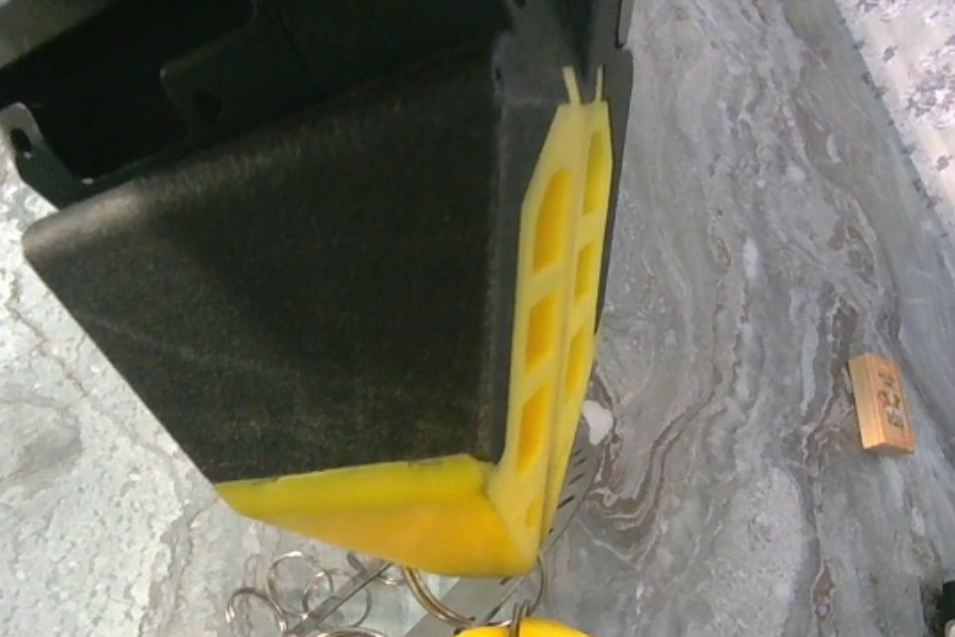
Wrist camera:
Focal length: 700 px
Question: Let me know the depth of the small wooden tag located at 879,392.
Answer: 41.7 centimetres

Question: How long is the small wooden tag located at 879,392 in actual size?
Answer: 6.2 centimetres

